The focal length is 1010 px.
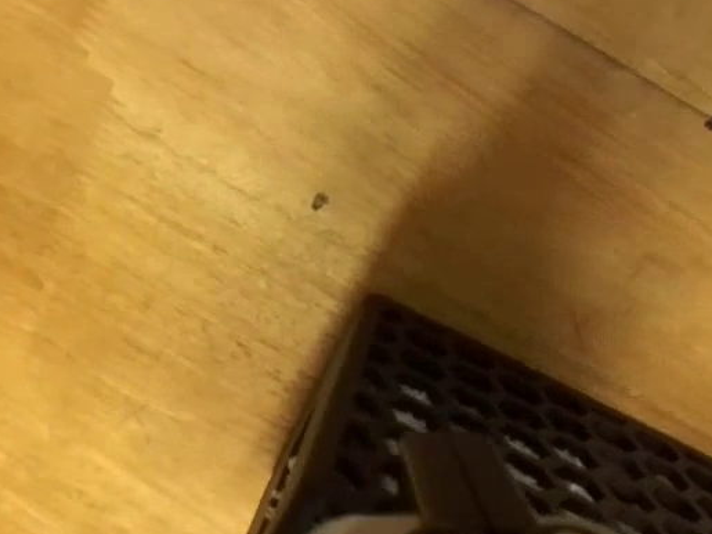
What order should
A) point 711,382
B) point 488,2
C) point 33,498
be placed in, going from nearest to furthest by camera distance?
point 488,2
point 711,382
point 33,498

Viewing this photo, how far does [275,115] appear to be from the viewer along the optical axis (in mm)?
314

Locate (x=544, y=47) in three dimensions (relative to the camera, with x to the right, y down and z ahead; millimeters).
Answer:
(52, -61, 300)

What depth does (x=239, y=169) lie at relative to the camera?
320 mm

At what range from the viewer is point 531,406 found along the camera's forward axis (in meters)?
0.294

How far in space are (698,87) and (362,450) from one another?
149 mm

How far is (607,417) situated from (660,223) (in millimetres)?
60

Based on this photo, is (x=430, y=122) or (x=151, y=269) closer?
(x=430, y=122)

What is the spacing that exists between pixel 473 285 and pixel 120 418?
0.132 metres

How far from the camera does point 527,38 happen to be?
11.79 inches

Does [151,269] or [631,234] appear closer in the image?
[631,234]

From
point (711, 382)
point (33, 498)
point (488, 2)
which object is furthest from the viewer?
point (33, 498)

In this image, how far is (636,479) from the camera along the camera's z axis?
0.931 ft

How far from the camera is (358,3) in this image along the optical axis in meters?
0.302

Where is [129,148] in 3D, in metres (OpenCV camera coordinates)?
(-0.072, -0.038, 0.323)

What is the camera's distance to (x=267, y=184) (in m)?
0.320

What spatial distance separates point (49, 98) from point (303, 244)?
0.305ft

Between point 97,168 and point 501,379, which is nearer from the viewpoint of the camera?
point 501,379

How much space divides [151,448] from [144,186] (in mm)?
95

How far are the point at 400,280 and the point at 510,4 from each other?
86 mm

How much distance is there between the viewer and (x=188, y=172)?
0.322 meters

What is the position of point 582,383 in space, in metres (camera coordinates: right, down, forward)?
(0.071, 0.037, 0.326)

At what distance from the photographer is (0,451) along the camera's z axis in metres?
0.361
